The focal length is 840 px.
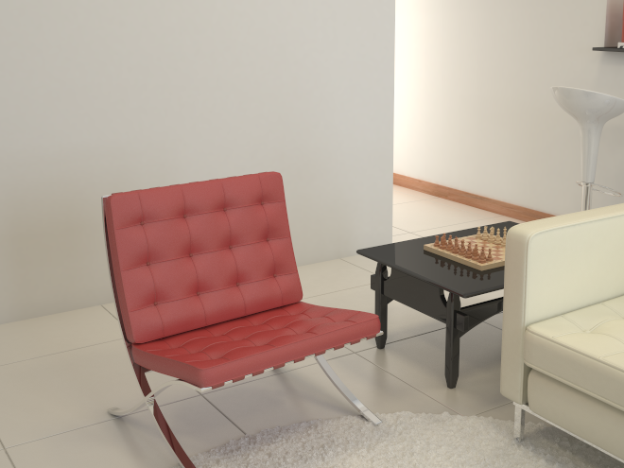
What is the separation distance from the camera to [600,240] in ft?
9.14

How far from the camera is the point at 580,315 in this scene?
2735 millimetres

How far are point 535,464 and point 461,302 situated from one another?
1.53 m

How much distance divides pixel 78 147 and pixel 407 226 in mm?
2409

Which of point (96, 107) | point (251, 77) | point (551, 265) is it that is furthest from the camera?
point (251, 77)

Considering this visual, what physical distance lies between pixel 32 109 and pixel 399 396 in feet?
6.78

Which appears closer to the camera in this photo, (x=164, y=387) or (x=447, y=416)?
(x=164, y=387)

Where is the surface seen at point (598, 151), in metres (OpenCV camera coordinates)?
(1.77, -0.51, 5.07)

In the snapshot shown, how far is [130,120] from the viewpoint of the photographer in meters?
4.06

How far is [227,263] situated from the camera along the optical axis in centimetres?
305

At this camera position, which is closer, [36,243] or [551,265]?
[551,265]

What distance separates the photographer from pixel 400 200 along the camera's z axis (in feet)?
20.8

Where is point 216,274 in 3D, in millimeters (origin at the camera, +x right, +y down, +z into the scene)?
(-336, 142, 3019)

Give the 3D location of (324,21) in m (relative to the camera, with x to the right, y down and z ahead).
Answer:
(0.07, -1.16, 4.49)

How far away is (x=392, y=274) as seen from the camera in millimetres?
3455

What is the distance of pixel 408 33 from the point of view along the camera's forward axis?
6470 millimetres

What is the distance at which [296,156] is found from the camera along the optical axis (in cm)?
459

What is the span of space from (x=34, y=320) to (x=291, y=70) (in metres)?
1.79

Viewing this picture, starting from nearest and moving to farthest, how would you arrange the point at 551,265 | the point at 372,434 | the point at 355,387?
the point at 551,265, the point at 372,434, the point at 355,387

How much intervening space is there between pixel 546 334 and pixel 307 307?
940mm

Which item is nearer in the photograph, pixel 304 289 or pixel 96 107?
pixel 96 107

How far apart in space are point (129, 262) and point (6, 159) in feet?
4.20

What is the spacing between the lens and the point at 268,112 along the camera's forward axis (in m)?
4.43
